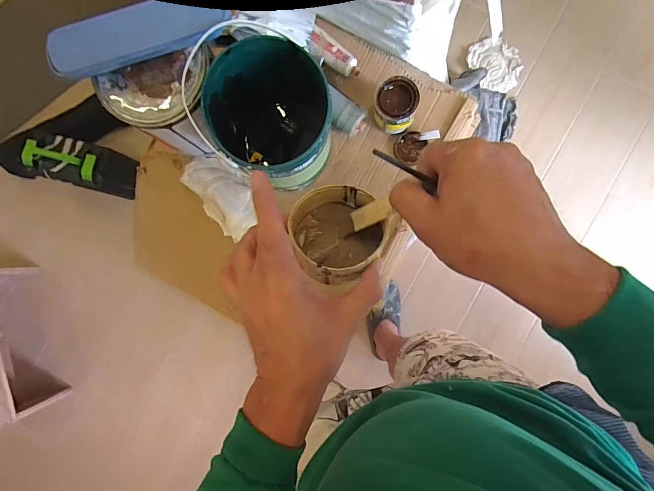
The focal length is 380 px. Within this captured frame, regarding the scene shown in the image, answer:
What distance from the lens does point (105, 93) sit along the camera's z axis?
49.6 cm

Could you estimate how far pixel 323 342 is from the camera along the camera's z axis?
0.289 metres

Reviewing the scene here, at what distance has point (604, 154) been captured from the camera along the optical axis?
121.0 centimetres

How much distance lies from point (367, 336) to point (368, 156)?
70.6cm

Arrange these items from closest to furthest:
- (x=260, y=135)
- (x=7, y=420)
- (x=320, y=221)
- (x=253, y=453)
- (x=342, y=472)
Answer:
(x=253, y=453) < (x=342, y=472) < (x=320, y=221) < (x=260, y=135) < (x=7, y=420)

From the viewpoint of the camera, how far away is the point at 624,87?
3.885ft

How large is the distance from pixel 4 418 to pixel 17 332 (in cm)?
28.2

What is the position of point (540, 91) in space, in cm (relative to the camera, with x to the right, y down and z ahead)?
(68.5, -49.4, 120.6)

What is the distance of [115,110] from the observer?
1.635ft

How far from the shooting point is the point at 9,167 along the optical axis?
1.223m

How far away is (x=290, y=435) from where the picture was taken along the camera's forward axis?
27.8cm

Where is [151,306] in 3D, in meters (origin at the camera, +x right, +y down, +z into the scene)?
(-0.687, 0.239, 1.473)

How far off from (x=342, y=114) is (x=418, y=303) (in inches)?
29.88

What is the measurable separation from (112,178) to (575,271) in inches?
46.60

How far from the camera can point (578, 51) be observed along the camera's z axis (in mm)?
1196

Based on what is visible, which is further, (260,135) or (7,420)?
(7,420)

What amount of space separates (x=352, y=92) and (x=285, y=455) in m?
0.599

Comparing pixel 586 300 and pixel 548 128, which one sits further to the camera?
pixel 548 128

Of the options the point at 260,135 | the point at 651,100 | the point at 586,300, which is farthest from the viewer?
the point at 651,100

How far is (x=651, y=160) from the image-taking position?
1.199 metres

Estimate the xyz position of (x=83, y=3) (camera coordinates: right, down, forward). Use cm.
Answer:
(-86.6, -85.9, 133.7)

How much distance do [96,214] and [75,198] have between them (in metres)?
0.080

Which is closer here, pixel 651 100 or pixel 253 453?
pixel 253 453
